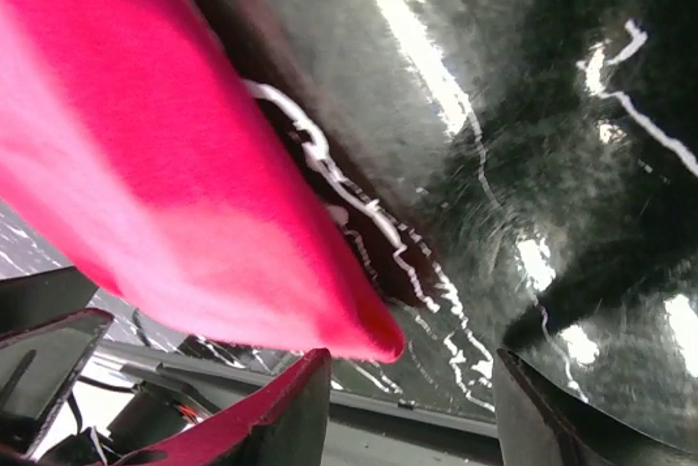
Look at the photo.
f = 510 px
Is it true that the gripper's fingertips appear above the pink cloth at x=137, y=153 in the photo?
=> no
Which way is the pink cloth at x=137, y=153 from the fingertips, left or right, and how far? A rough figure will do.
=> left 7cm
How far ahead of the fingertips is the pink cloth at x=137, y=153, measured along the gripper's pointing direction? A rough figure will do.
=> 3cm
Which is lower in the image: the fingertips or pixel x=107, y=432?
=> pixel x=107, y=432
